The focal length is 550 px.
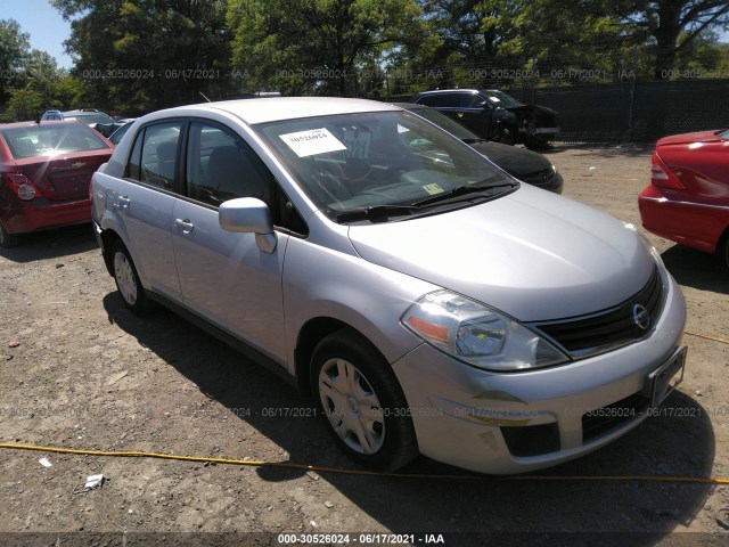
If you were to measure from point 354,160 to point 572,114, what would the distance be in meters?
14.8

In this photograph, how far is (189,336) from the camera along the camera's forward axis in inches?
172

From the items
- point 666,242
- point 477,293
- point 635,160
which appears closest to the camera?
point 477,293

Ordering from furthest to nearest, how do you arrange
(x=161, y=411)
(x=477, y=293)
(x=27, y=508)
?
1. (x=161, y=411)
2. (x=27, y=508)
3. (x=477, y=293)

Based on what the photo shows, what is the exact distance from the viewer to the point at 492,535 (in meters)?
2.29

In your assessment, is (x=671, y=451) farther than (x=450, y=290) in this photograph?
Yes

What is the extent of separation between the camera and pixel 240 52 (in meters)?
22.3

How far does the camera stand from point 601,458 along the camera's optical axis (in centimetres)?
268

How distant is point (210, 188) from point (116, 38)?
122ft

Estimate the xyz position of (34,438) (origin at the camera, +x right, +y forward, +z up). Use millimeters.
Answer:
(-1925, 3229, -961)

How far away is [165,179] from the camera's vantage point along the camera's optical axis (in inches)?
150

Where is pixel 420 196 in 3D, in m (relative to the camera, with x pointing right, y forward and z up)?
(0.30, 2.95, 0.41)

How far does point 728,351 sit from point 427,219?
233cm

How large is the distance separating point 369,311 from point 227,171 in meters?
1.46

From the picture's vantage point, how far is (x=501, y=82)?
26.6 metres

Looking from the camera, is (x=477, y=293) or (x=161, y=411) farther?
(x=161, y=411)

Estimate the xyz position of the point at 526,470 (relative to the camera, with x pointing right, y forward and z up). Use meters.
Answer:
(0.64, 2.19, -0.78)

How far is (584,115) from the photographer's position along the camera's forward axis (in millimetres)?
15773

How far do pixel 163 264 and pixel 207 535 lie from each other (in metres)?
2.00

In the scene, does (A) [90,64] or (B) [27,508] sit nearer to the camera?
(B) [27,508]

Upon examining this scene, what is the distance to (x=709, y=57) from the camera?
25.3 m

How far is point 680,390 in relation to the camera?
10.4 ft

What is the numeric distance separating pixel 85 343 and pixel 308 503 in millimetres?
2728
